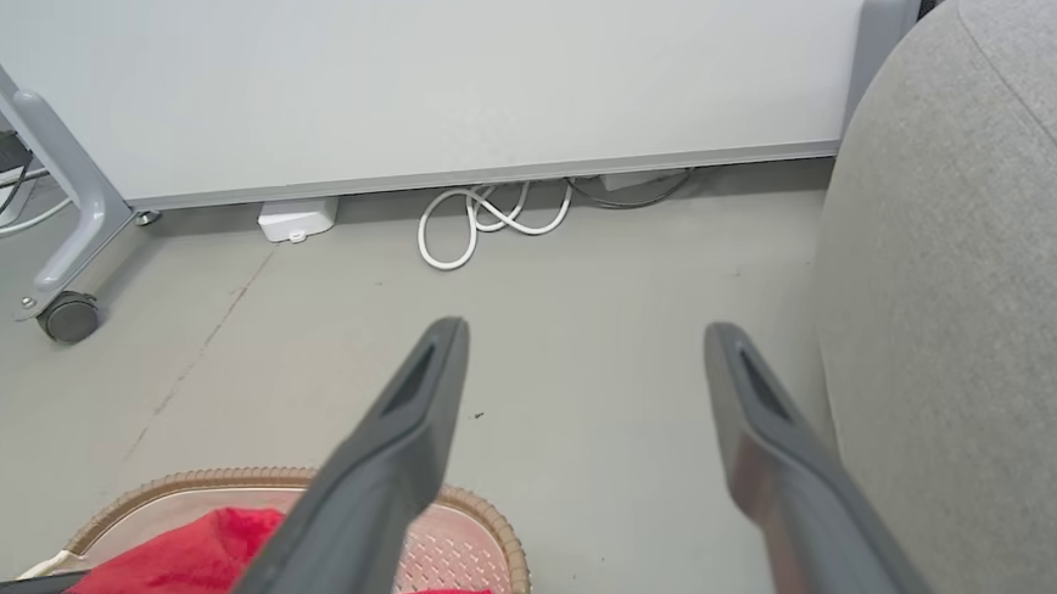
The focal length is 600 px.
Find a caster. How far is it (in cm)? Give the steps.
Position in the image: (70, 320)
Opposite edges: (51, 337), (92, 296)
Apparent size = √((92 - 51)² + (337 - 296)²) = 58 px
Actual size ≈ 6.7 cm
Depth = focal length × actual size / apparent size = 600 × 6.7 / 58 = 69.3 cm
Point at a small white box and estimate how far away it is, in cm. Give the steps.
Position in the image: (291, 219)
Opposite edges: (260, 223), (334, 218)
Apparent size = √((334 - 260)² + (223 - 218)²) = 74 px
Actual size ≈ 9.8 cm
Depth = focal length × actual size / apparent size = 600 × 9.8 / 74 = 79.5 cm
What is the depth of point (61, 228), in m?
0.925
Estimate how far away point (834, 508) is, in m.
0.067
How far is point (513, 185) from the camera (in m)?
0.818
